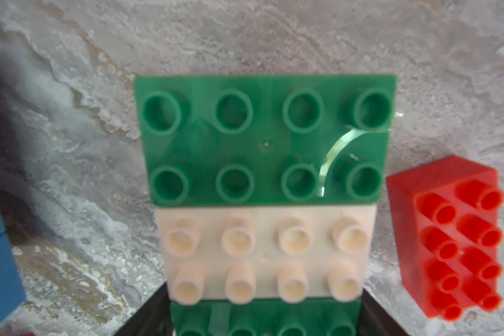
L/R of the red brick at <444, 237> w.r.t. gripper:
right
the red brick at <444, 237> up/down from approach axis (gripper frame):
27 millimetres up
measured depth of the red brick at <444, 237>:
86 millimetres
